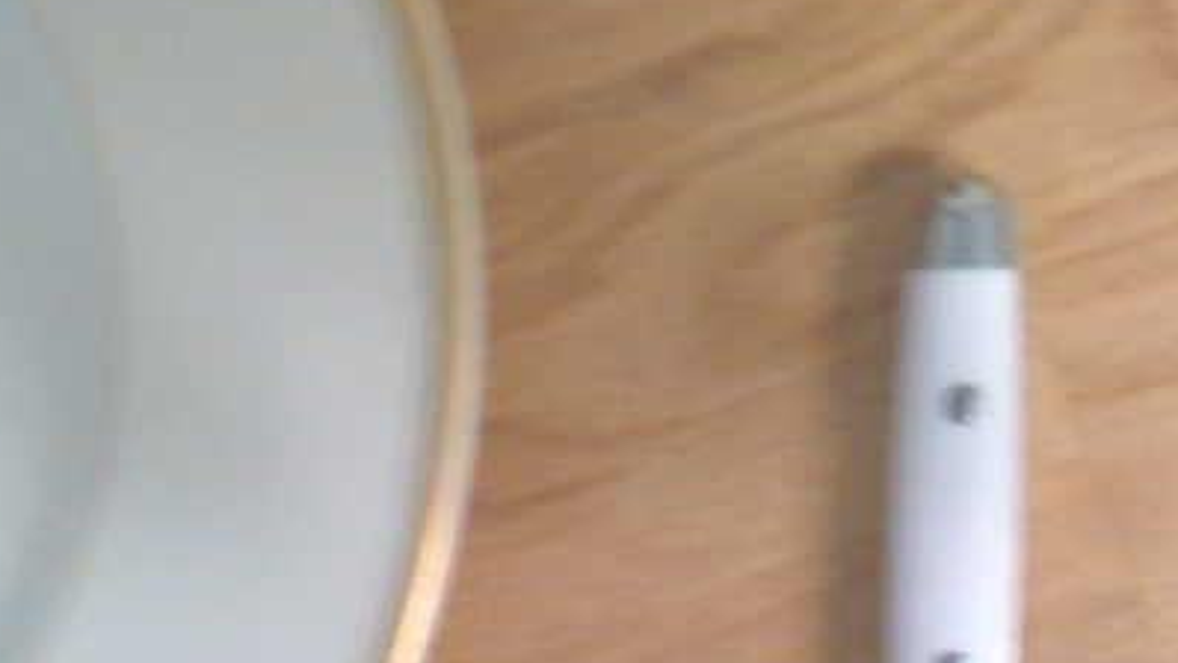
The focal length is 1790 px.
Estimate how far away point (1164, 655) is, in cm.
23.2
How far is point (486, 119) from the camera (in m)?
0.239
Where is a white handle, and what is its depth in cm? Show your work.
Location: (957, 531)
Opposite edges: (889, 519), (1022, 523)
Span in pixels = √((1022 − 889)² + (523 − 519)²) = 133 px
Real span ≈ 1.6 cm
Depth = focal length × real span / span in pixels = 1790 × 1.6 / 133 = 21.5 cm
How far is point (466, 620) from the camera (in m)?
0.235
